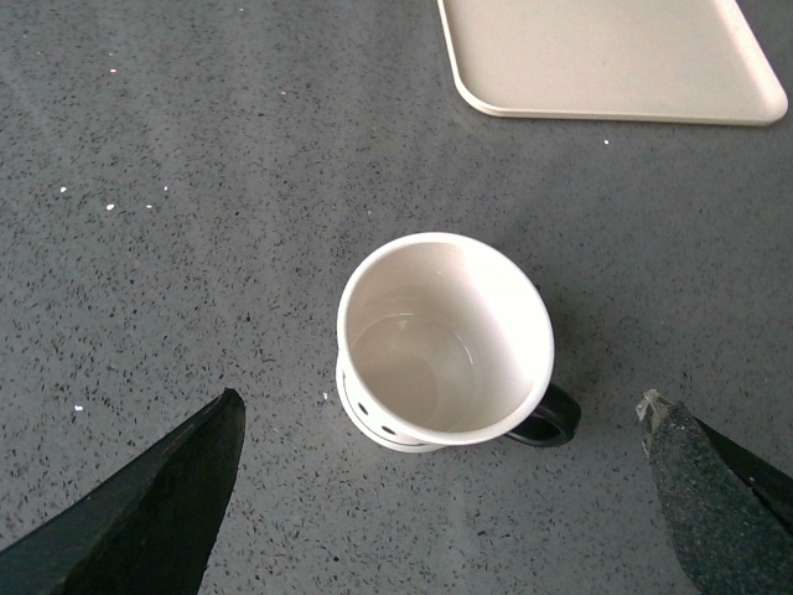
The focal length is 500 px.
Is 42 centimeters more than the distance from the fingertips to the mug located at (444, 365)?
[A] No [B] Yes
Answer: [B] Yes
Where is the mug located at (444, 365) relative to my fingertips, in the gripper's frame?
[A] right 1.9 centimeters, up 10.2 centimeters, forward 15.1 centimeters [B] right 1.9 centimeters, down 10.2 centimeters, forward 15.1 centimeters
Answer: [B] right 1.9 centimeters, down 10.2 centimeters, forward 15.1 centimeters
